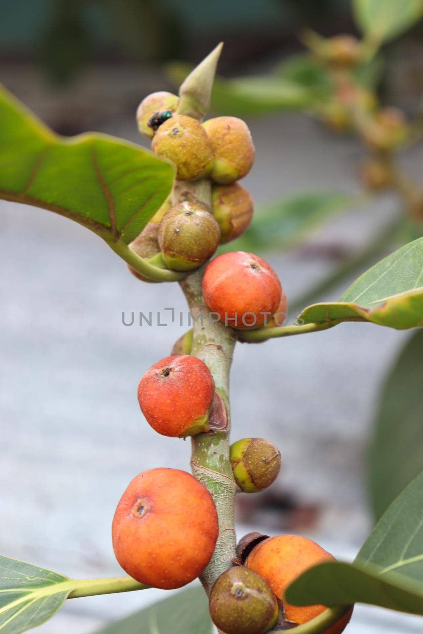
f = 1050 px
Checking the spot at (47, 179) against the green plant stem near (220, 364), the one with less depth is the spot at (47, 179).
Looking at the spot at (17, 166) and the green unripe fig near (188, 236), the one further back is the green unripe fig near (188, 236).
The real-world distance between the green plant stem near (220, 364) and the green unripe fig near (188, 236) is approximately 23 mm.
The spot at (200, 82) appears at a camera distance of 188 mm.
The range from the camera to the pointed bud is 188 mm.
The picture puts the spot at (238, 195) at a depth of 193 mm.
